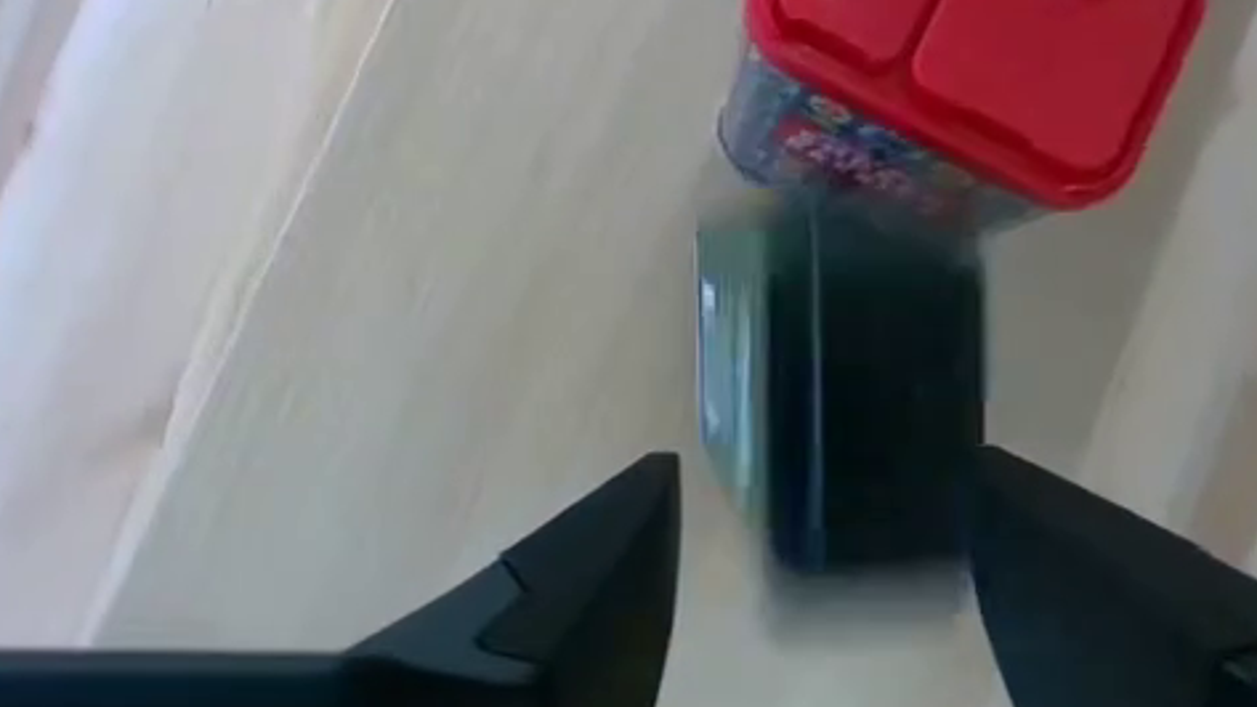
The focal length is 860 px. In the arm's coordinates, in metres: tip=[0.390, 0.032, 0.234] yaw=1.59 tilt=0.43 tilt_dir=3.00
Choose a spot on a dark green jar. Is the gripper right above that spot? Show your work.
Dark green jar: pixel (862, 418)
Spot straight below the gripper: (816, 478)
Error right in the image ~ 0.006 m
Error up in the image ~ 0.008 m
Image right, in the arm's axes = (cos(yaw), sin(yaw)) = (cos(1.59), sin(1.59)) = (-0.019, 1.000)
Image up, in the arm's axes = (-sin(yaw), cos(yaw)) = (-1.000, -0.019)
Move = error right * image right + error up * image up = 0.006 * (-0.019, 1.000) + 0.008 * (-1.000, -0.019) = (-0.008, 0.006) m
Target = tip + move = (0.390, 0.032) + (-0.008, 0.006) = (0.382, 0.038) m
Length of the move = sqrt((-0.008)**2 + 0.006**2) = 0.010 m
Lined up (within 0.02 m)? 0.010 < 0.02, so yes
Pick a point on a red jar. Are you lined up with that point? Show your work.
Red jar: pixel (981, 9)
Spot straight below the gripper: (816, 478)
Error right in the image ~ 0.026 m
Error up in the image ~ 0.069 m
Image right, in the arm's axes = (cos(yaw), sin(yaw)) = (cos(1.59), sin(1.59)) = (-0.019, 1.000)
Image up, in the arm's axes = (-sin(yaw), cos(yaw)) = (-1.000, -0.019)
Move = error right * image right + error up * image up = 0.026 * (-0.019, 1.000) + 0.069 * (-1.000, -0.019) = (-0.069, 0.025) m
Target = tip + move = (0.390, 0.032) + (-0.069, 0.025) = (0.321, 0.057) m
Length of the move = sqrt((-0.069)**2 + 0.025**2) = 0.073 m
Lined up (within 0.02 m)? 0.073 >= 0.02, so no
